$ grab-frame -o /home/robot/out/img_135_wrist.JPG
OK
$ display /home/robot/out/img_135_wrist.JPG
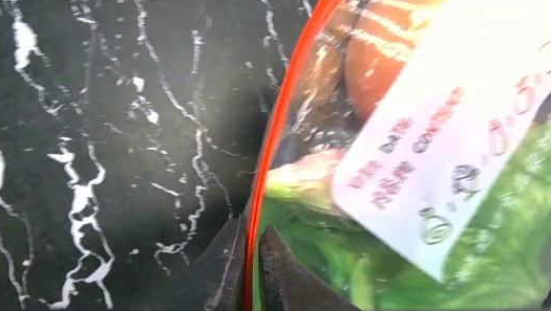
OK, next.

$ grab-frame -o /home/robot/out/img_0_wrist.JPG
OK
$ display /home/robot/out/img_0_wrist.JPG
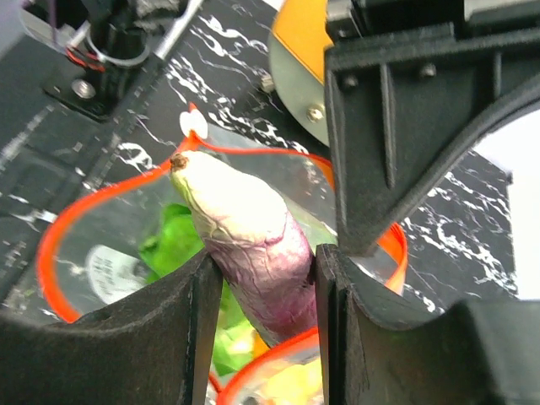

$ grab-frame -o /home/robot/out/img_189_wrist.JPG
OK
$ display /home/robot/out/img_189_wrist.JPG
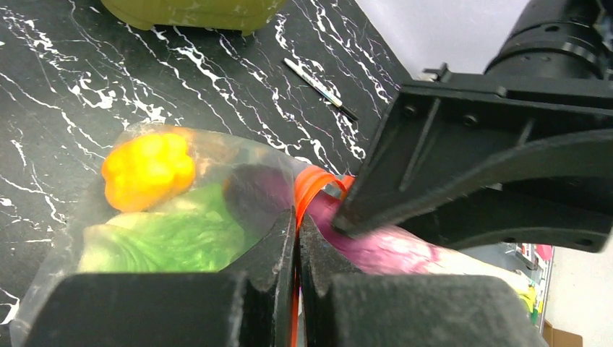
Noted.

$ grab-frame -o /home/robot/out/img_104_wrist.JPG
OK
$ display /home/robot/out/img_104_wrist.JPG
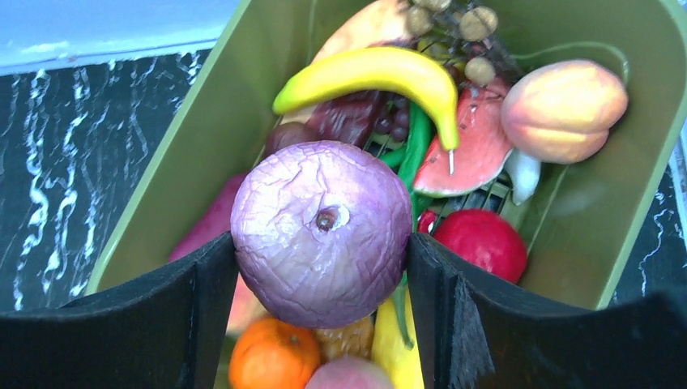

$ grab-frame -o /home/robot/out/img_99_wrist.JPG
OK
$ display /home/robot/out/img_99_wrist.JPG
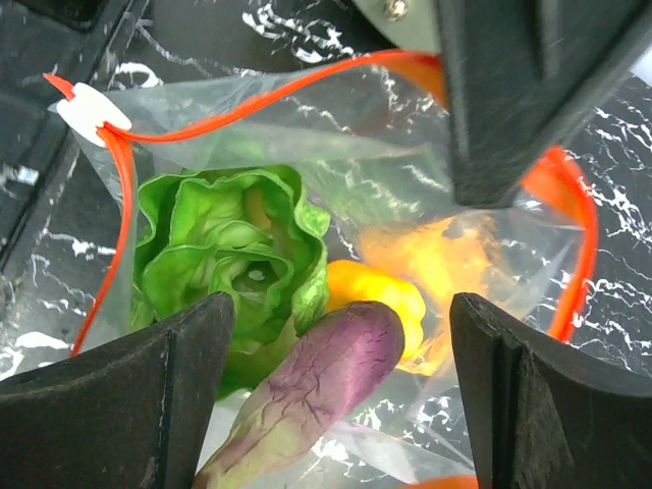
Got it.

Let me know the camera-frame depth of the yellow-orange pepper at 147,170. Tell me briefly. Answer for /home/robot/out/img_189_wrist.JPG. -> Roughly 26.2 cm.
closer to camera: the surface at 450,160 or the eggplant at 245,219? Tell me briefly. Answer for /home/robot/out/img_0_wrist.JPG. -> The eggplant at 245,219.
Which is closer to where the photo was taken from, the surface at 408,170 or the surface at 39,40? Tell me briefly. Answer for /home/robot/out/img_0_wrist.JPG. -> It looks like the surface at 408,170 is nearer.
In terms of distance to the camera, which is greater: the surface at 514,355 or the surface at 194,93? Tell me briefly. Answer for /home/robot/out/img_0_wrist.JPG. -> I'd go with the surface at 194,93.
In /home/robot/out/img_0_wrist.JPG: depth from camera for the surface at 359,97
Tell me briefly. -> It's 14.9 cm away.
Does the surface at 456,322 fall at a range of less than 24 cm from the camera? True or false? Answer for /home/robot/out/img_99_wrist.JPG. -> True
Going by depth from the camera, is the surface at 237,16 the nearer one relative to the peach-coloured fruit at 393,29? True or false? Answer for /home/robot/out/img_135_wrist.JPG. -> False
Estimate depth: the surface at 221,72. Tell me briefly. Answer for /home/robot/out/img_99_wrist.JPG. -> That's 37.9 cm.
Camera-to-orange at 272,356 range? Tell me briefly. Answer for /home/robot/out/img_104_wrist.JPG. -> 25.8 cm.
